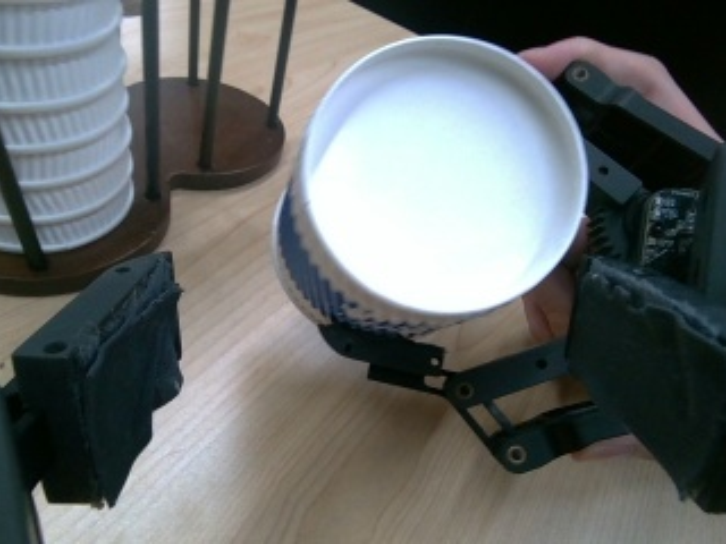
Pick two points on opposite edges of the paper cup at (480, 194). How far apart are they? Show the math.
Real size ≈ 5.9 cm
Endpoints: (297, 165), (582, 211)
Size in the image = √((582 − 297)² + (211 − 165)²) = 289 px
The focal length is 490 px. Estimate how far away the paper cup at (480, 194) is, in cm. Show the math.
Distance = focal length × real size / size in the image = 490 × 5.9 / 289 = 10.0 cm
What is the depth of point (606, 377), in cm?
8.7
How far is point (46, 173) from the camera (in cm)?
17.9
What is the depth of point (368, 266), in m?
0.102
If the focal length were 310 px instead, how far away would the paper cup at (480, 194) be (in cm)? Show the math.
Distance = focal length × real size / size in the image = 310 × 5.9 / 289 = 6.3 cm
